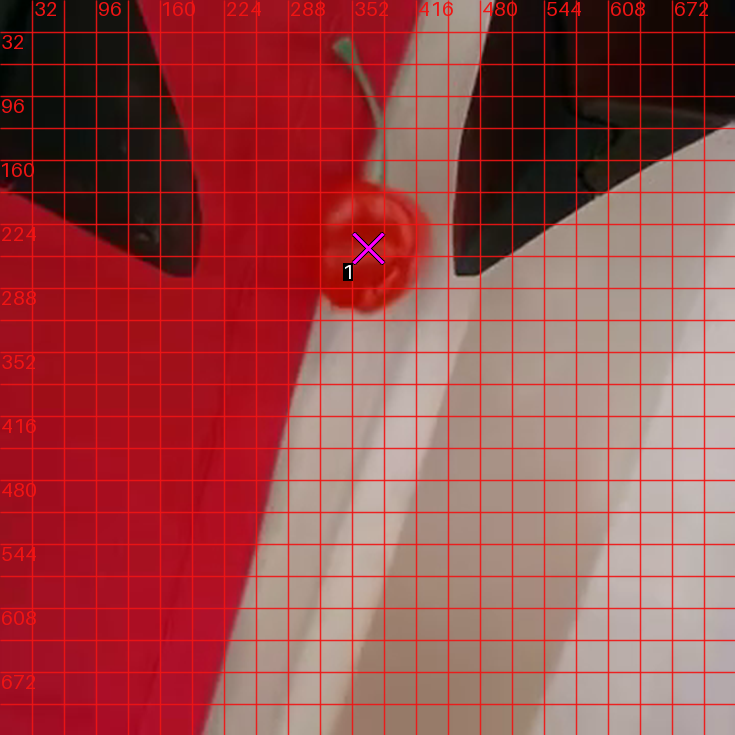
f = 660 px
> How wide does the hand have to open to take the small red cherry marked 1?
~2.2 centimeters.
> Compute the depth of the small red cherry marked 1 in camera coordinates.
~12.3 centimeters.
